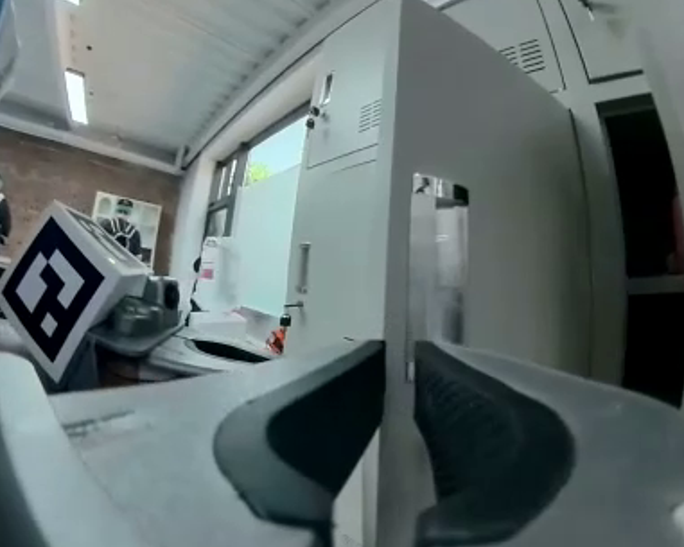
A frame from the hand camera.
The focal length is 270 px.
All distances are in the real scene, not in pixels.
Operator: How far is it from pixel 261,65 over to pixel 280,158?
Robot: 3 feet
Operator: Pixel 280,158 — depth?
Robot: 8 feet
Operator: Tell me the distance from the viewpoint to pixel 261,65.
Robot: 7 feet
